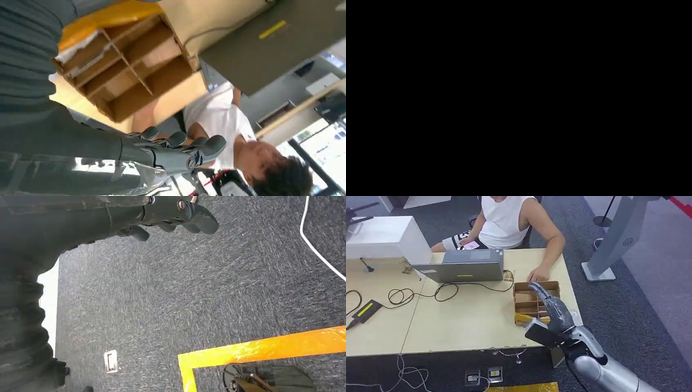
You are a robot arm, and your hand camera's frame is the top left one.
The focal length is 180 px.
(1) What's the distance to point (x=211, y=102) from the camera position?
(A) 0.296 meters (B) 0.599 meters (C) 0.853 meters (D) 0.421 meters
Solution: (C)
